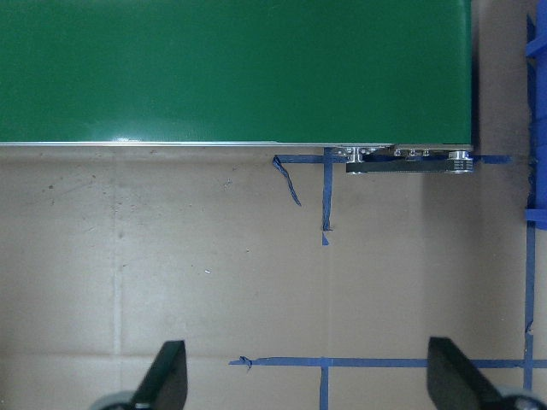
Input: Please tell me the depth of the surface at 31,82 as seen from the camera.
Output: Somewhere near 40.4 cm.
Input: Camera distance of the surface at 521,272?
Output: Roughly 46.5 cm from the viewpoint.
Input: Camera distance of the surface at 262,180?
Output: About 47.0 cm from the camera.
